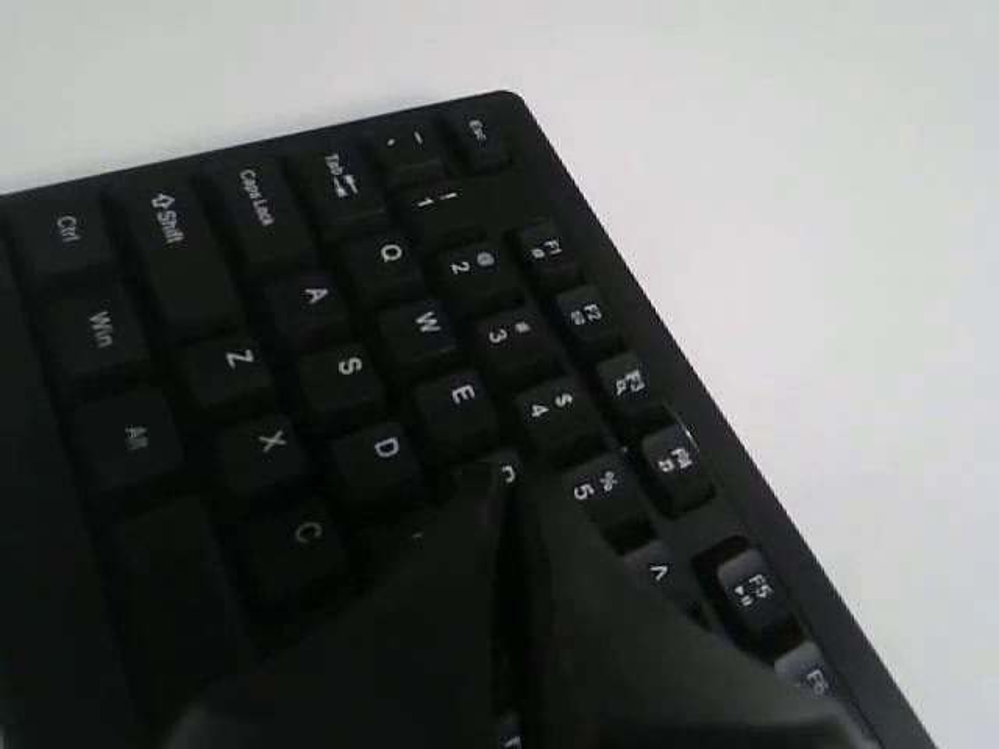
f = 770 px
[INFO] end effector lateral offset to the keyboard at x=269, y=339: left: 0.048 m
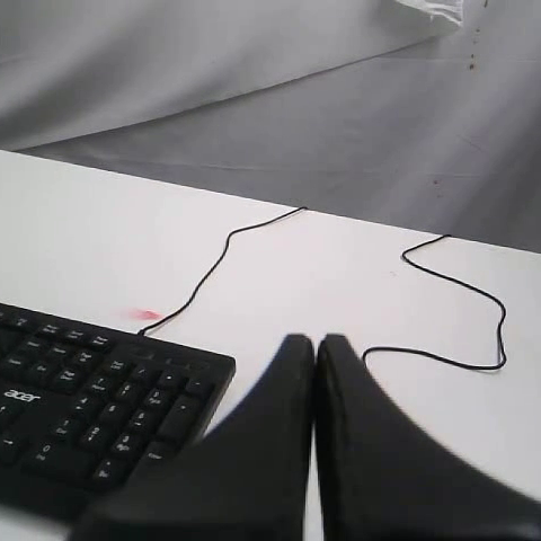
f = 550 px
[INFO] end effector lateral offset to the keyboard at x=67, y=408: left: 0.146 m
